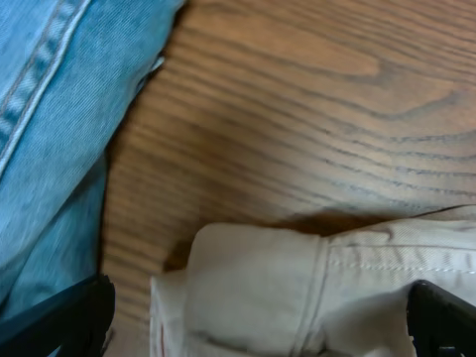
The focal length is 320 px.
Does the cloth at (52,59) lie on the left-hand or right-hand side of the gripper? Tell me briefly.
Confirmed: left.
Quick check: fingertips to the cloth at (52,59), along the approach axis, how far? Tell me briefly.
53 mm.
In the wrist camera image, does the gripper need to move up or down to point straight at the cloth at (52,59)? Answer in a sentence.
Move the hand up.
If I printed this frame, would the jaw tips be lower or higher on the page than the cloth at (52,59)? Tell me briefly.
In the frame, the jaw tips appear lower than the cloth at (52,59).
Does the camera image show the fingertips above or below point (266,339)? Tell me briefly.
In the camera image, the fingertips are above point (266,339).
